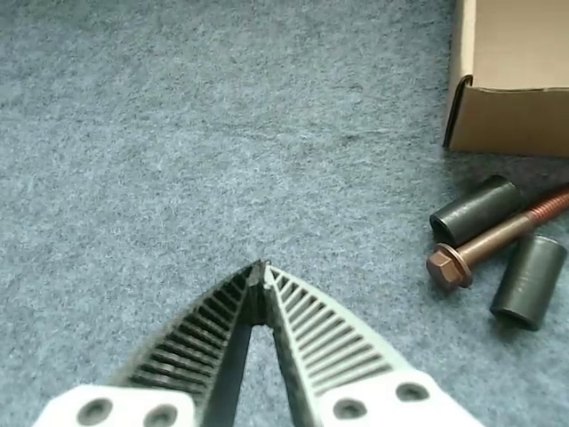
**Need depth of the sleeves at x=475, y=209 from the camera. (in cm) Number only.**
16.8

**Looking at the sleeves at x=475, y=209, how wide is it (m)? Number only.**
0.017

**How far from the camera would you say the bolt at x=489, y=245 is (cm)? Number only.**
16.6

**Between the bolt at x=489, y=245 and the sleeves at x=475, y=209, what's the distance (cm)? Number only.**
1.6

